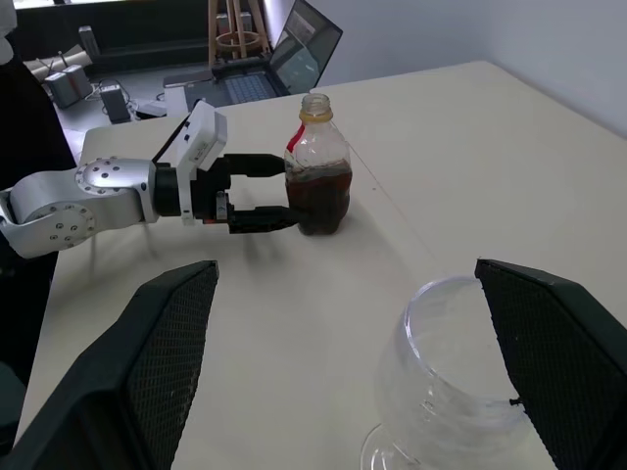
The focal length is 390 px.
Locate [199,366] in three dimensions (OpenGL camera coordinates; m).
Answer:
(-0.024, -0.030, -0.087)

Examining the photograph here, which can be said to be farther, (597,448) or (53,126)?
(53,126)

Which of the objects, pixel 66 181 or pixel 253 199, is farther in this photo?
pixel 253 199

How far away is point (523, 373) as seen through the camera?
81 mm

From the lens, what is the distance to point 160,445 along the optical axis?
66mm

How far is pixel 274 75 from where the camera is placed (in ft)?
3.37

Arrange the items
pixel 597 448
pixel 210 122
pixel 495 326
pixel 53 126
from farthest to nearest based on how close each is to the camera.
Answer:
pixel 53 126 > pixel 210 122 > pixel 495 326 > pixel 597 448

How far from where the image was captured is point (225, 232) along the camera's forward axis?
43.7 cm

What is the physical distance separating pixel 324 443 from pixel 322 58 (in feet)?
2.65

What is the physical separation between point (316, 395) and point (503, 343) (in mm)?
239

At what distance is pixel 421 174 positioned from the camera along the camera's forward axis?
1.673ft

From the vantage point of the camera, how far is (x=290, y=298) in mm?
372

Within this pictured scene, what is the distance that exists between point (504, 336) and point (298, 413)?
0.781ft

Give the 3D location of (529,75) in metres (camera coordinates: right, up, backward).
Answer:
(0.414, 0.295, -0.709)

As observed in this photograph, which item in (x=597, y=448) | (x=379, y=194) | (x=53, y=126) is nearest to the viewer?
(x=597, y=448)

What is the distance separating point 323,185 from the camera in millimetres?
389

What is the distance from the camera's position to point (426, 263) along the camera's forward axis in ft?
1.31

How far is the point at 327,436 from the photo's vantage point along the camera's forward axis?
0.919 feet

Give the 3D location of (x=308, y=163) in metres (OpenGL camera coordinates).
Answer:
(0.001, 0.070, -0.378)

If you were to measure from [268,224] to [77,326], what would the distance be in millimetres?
203

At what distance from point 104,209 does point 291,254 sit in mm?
183

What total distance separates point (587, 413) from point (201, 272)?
7.9 centimetres

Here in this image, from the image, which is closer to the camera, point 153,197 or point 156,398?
point 156,398
